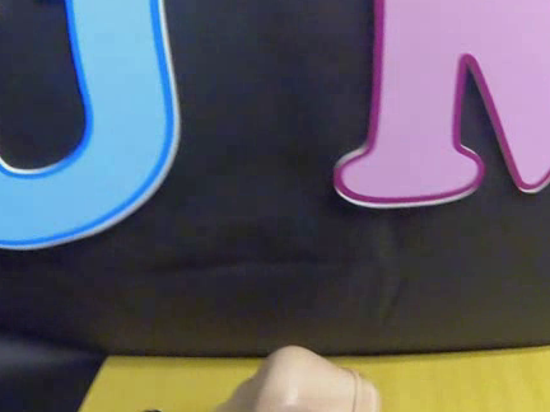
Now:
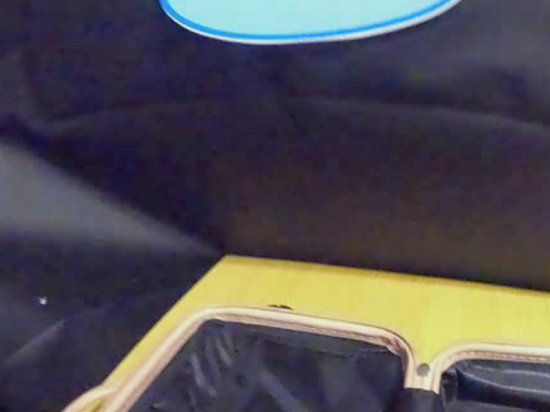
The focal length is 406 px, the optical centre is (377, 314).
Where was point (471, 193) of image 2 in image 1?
[265, 313]
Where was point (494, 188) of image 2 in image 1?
[283, 307]
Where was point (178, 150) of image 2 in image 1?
[28, 307]
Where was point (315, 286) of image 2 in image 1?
[176, 385]
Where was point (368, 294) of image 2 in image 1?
[219, 388]
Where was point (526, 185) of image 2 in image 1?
[310, 300]
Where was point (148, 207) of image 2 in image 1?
[27, 342]
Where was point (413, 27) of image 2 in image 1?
[147, 197]
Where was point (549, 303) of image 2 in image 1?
[381, 371]
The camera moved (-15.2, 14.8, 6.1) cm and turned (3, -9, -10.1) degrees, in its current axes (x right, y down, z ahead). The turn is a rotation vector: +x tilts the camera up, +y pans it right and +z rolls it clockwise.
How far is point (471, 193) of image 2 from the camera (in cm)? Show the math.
In image 1: (265, 313)
Lens distortion: too large to triangulate
Depth ≈ 39.6 cm
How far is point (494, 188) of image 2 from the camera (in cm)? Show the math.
In image 1: (283, 307)
Lens distortion: too large to triangulate
Depth ≈ 38.6 cm
